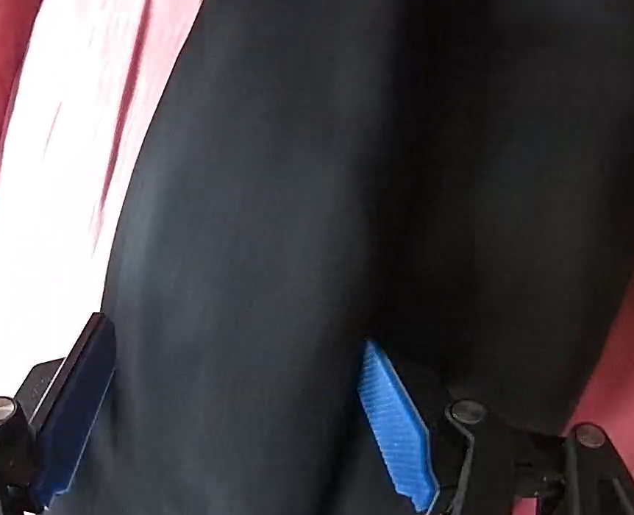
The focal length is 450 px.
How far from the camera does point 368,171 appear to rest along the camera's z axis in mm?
106

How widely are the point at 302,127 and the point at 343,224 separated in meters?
0.030

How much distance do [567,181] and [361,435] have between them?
0.080m

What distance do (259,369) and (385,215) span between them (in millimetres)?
51

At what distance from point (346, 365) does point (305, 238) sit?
1.30 inches

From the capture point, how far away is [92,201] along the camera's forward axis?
27.2 centimetres

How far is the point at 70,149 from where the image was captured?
1.083 feet

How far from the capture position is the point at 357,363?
112mm

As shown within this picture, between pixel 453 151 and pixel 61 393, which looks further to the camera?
pixel 453 151

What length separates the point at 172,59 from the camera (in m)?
0.213

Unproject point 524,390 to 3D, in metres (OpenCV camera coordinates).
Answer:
(0.050, 0.032, 0.097)

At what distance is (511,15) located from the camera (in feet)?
0.328

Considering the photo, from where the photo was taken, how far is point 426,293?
114mm

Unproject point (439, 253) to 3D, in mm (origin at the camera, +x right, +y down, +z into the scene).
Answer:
(31, -1, 113)

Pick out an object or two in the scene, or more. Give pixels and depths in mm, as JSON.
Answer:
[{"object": "pants", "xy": [376, 129], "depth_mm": 107}]

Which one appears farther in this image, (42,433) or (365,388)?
(365,388)

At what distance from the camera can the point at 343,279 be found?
0.107m

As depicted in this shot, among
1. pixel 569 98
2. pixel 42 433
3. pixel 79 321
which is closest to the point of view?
pixel 42 433
